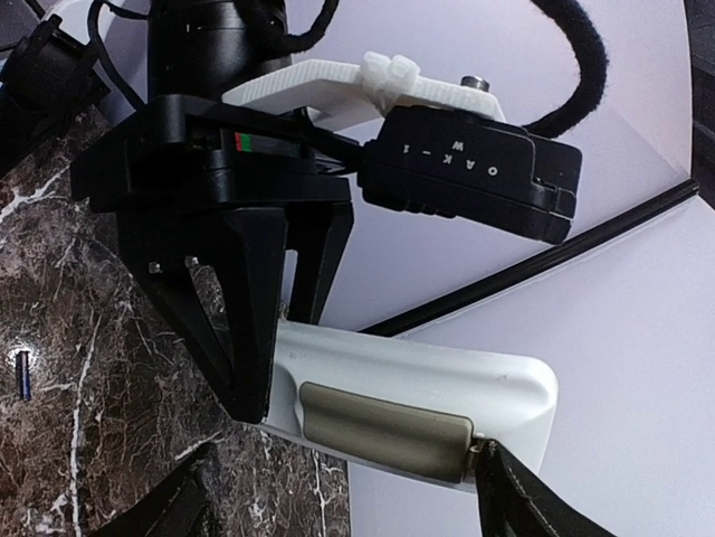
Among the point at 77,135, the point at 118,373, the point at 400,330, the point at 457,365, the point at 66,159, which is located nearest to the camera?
the point at 457,365

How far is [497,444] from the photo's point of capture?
8.6cm

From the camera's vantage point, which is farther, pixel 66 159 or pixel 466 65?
pixel 466 65

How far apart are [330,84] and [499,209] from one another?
5.1 centimetres

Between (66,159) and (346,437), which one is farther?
(66,159)

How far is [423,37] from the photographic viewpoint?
46.4cm

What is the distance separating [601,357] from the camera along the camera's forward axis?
57.6 centimetres

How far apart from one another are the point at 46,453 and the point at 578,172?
0.391 meters

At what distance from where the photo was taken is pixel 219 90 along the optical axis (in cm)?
10.5

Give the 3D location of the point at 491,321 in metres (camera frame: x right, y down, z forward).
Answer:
(0.301, 0.109, 0.758)

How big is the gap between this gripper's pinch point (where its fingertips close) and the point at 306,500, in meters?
0.522

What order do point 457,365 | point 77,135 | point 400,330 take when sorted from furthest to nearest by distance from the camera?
point 400,330, point 77,135, point 457,365

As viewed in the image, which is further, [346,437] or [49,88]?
[49,88]

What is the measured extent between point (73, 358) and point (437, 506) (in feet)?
1.944

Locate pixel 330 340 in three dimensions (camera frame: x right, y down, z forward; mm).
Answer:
(-5, 23, 120)

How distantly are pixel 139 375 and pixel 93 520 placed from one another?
167 mm

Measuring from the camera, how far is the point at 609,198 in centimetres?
66.6

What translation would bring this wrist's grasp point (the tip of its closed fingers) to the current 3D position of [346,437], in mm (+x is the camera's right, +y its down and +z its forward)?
(0, 1, 19)

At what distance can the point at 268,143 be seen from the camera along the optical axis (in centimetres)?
10.5

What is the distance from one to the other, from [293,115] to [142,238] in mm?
63

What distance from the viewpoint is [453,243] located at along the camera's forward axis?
738 mm

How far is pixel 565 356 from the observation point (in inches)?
24.32

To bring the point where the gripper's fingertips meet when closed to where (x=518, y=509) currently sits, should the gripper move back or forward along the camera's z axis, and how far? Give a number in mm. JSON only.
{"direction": "back", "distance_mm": 28}

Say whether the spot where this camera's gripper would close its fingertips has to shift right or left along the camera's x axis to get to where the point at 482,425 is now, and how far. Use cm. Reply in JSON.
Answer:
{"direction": "right", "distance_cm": 3.5}

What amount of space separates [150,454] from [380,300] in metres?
0.599

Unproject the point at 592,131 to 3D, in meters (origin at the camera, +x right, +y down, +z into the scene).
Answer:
(0.444, -0.249, 0.563)

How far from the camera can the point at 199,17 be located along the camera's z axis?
3.98 inches
